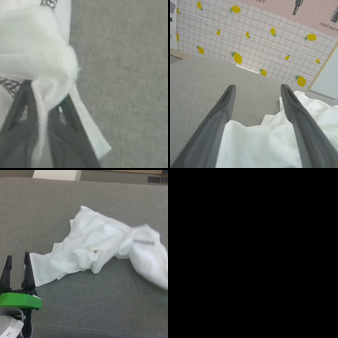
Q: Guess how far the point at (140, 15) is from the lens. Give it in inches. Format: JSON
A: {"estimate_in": 7.5}
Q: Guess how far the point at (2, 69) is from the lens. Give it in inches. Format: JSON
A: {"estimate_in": 4.3}
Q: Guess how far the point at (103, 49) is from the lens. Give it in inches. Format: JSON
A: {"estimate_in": 7.2}
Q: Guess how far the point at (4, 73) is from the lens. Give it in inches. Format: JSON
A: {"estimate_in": 4.3}
